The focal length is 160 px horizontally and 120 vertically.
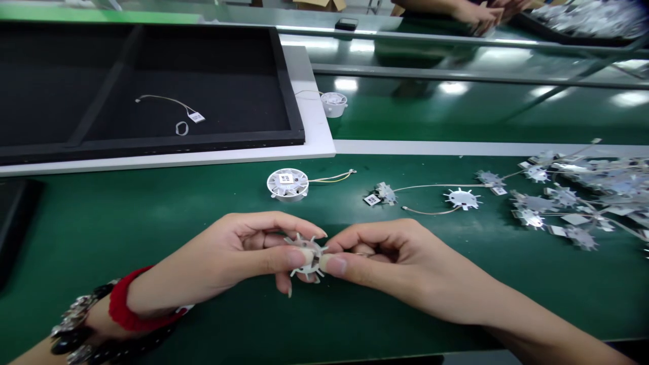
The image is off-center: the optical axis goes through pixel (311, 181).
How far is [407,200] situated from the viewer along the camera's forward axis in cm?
22.6

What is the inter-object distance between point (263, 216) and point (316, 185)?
0.12 meters

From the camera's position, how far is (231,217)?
0.12 meters

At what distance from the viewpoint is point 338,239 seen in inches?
4.75

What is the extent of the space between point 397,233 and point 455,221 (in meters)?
0.17

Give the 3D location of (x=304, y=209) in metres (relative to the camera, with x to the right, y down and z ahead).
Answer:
(-0.009, 0.050, 0.210)

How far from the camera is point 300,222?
120mm

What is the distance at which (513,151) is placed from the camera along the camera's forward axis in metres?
0.29

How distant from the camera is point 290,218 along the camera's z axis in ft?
0.40

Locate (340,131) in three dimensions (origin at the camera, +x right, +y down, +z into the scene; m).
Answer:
(0.297, -0.676, 1.596)

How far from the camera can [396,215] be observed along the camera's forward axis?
215 mm

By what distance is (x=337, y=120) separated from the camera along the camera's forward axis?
1704 millimetres

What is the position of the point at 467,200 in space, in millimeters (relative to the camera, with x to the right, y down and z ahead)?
(216, 34, 217)

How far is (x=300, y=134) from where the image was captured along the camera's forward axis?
22.2cm
